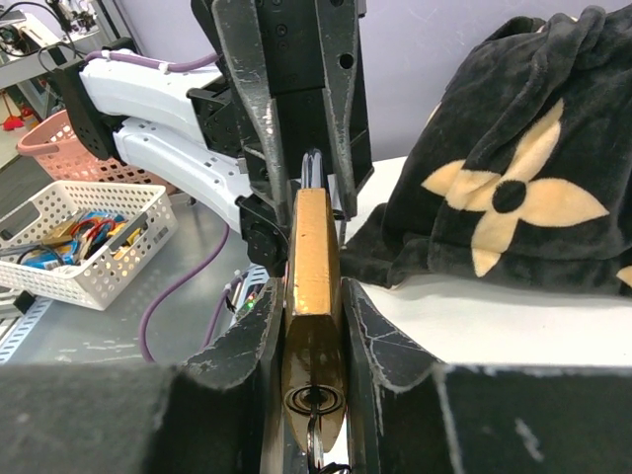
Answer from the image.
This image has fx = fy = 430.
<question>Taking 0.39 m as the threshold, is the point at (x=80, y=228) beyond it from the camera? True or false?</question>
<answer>True.</answer>
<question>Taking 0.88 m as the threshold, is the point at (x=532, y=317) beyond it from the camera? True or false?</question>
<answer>False.</answer>
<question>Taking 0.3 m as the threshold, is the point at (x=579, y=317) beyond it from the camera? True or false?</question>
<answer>True.</answer>
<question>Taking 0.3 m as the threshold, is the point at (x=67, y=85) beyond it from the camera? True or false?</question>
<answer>True.</answer>
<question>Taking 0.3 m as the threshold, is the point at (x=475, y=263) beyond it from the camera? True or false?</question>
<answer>True.</answer>
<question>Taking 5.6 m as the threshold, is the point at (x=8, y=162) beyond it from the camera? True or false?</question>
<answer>False.</answer>
